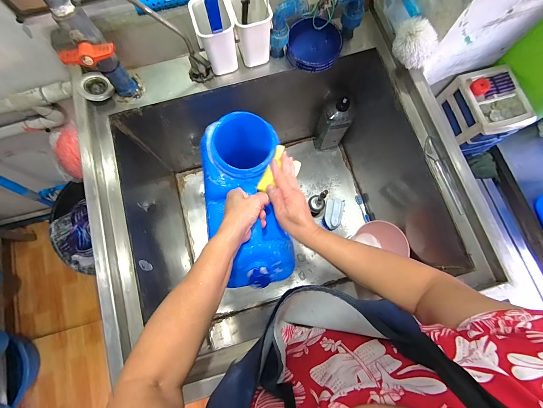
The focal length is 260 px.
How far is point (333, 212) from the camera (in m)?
0.83
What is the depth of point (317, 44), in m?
0.55
